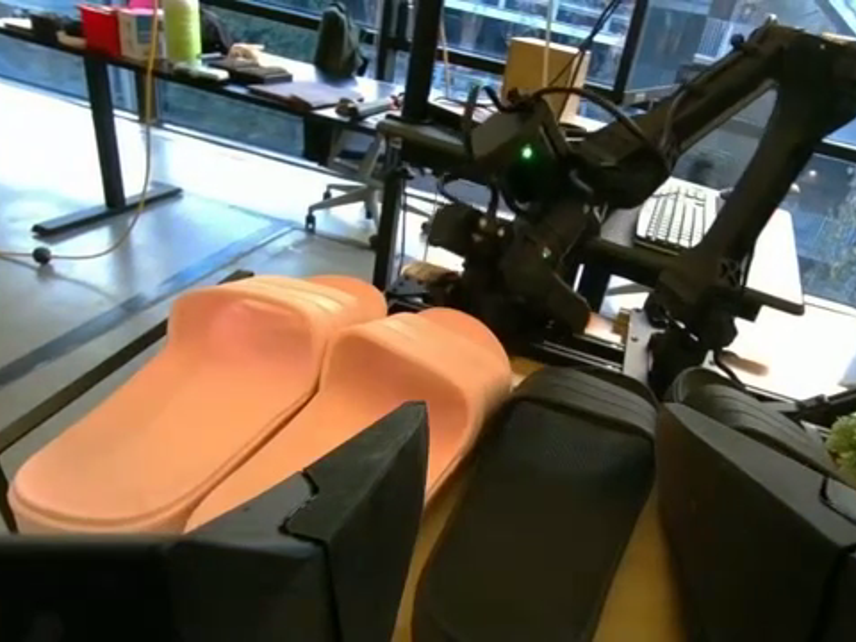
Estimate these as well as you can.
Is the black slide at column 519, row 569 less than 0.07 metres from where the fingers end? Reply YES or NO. NO
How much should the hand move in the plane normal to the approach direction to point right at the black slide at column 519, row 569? 0.001 metres to the right, 0.127 metres down
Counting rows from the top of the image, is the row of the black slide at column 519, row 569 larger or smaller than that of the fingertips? larger
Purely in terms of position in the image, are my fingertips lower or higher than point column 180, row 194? lower
